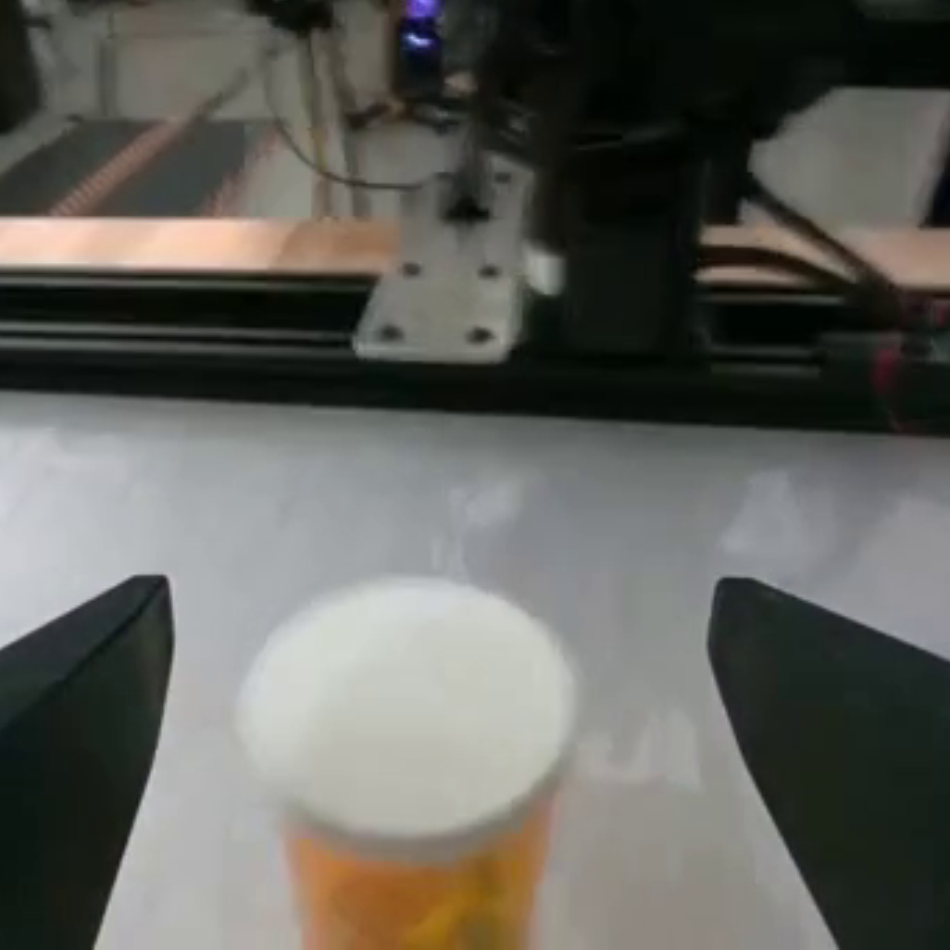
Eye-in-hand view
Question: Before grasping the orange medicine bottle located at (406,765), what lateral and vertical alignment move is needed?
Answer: Left 5 millimeters, down 18 millimeters.

